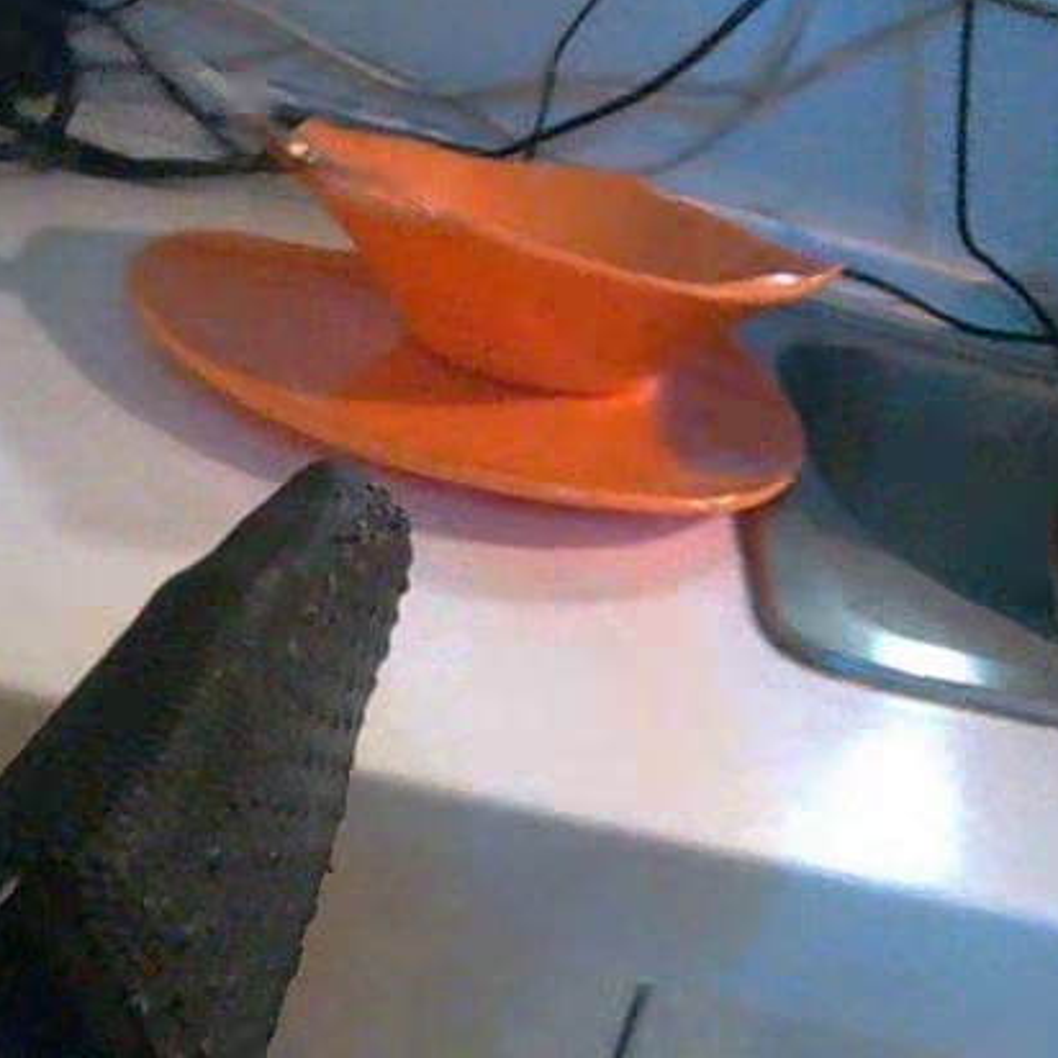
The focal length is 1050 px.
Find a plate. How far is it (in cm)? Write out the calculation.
Location: (422, 414)
Endpoints: (138, 306), (801, 459)
Size in the image = √((801 - 138)² + (459 - 306)²) = 680 px
True size ≈ 21.5 cm
Distance = focal length × true size / size in the image = 1050 × 21.5 / 680 = 33.2 cm
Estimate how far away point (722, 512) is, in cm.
30.7
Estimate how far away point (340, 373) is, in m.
0.34
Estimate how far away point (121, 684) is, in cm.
6.6
